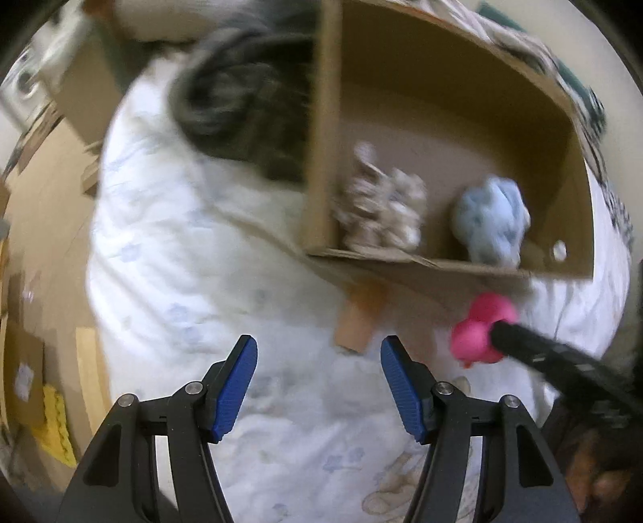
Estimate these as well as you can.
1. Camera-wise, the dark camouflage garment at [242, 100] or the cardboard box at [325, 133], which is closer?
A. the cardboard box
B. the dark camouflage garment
A.
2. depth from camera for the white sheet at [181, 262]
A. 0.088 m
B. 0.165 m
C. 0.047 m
B.
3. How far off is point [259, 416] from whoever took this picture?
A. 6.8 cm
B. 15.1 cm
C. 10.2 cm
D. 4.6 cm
B.
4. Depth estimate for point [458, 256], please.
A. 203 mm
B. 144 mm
A.
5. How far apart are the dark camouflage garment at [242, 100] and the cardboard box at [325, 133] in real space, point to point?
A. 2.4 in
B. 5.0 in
B.
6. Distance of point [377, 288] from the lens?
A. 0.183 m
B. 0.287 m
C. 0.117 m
A.
